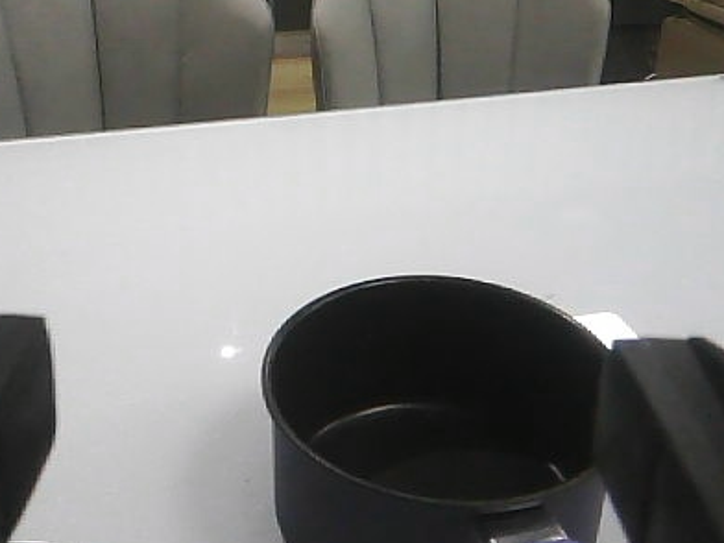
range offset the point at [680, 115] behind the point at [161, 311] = 34 cm.
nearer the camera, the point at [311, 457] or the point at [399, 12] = The point at [311, 457].
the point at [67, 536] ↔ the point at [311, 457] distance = 15 cm.
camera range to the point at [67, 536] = 46 cm.
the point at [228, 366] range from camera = 57 cm.
